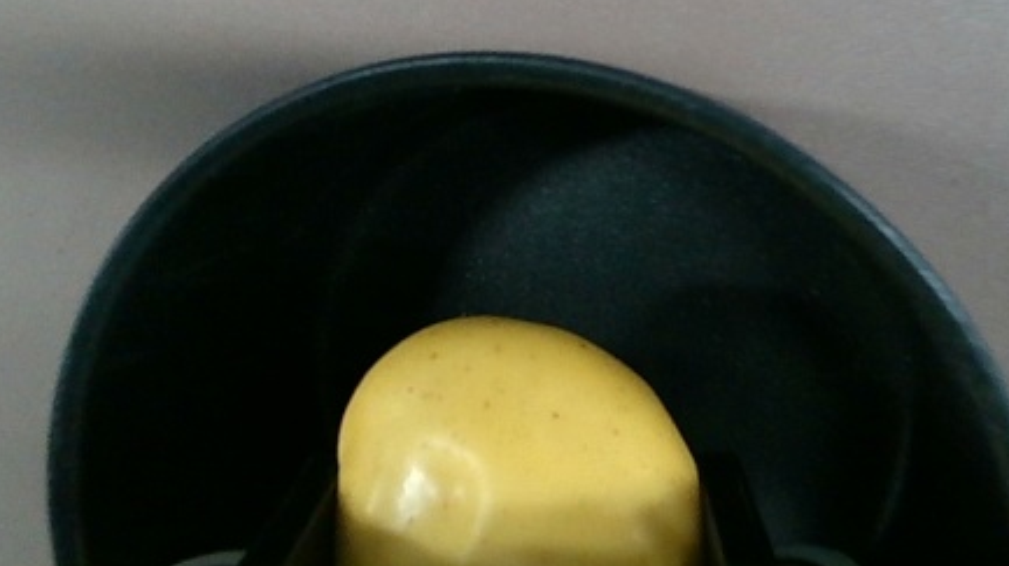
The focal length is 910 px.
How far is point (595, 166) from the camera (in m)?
0.21
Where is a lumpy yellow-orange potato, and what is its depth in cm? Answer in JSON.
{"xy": [518, 557], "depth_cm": 13.0}
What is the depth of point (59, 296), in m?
0.26
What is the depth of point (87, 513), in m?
0.16
